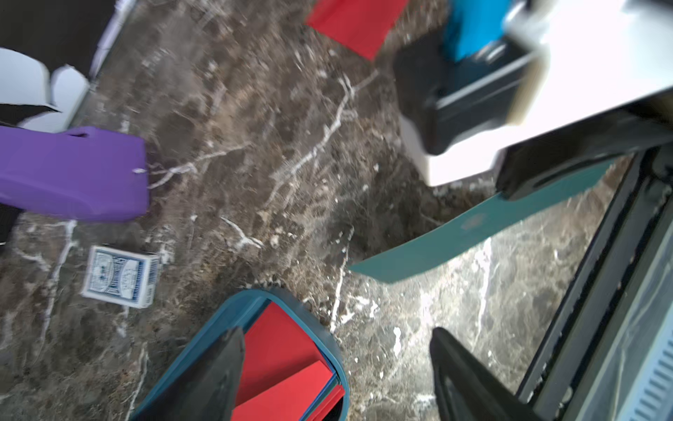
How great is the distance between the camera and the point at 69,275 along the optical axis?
1.142 feet

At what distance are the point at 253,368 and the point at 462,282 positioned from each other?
259 millimetres

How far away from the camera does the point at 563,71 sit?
2.58 inches

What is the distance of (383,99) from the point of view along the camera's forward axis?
1.035ft

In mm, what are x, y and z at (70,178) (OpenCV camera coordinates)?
(-282, -26, 256)

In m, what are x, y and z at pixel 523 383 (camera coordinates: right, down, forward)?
(0.223, 0.194, 0.272)

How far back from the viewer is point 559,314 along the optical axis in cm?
27.2

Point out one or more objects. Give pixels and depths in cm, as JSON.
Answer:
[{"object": "card pack", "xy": [120, 277], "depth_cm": 31.8}]

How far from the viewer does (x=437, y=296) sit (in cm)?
28.9

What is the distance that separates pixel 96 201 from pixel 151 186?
70 mm

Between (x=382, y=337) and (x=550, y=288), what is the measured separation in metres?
0.204

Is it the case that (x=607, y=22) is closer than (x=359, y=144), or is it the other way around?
(x=607, y=22)

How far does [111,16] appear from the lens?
0.386 metres

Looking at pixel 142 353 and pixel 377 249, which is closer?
pixel 377 249

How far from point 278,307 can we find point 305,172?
0.533 feet

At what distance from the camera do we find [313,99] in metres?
0.327

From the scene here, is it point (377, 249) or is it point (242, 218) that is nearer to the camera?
point (377, 249)

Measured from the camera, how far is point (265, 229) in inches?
12.61
